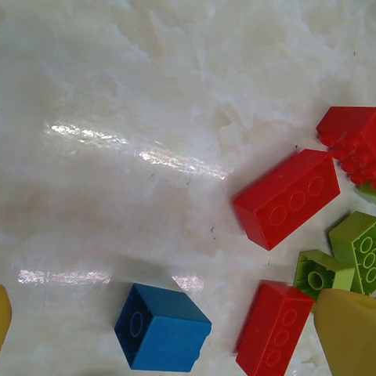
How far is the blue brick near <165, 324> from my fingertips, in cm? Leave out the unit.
7.1
